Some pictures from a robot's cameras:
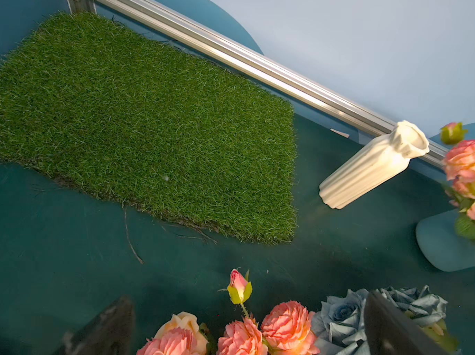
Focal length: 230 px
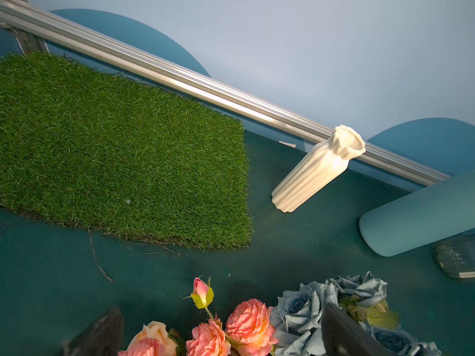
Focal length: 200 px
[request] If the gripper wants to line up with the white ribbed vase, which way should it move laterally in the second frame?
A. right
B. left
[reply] A
